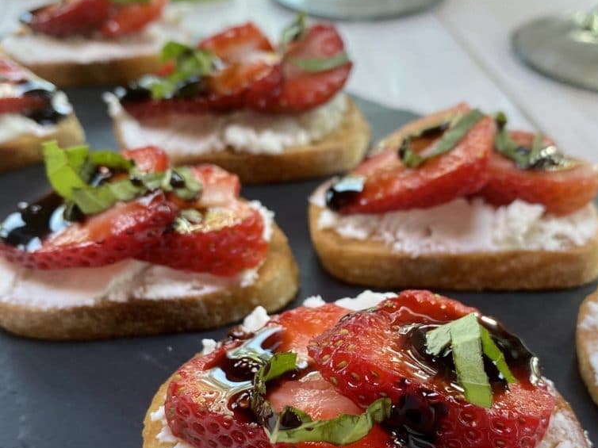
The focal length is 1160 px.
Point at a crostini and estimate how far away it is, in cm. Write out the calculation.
Position in the image: (367, 442)
Edges: (145, 442), (589, 446)
Apparent size = √((589 − 145)² + (446 − 442)²) = 444 px
Actual size ≈ 7.3 cm
Distance from the camera = focal length × actual size ÷ apparent size = 1160 × 7.3 ÷ 444 = 19.1 cm
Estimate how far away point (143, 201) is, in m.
0.236
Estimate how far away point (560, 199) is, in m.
0.256
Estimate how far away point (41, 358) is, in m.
0.238
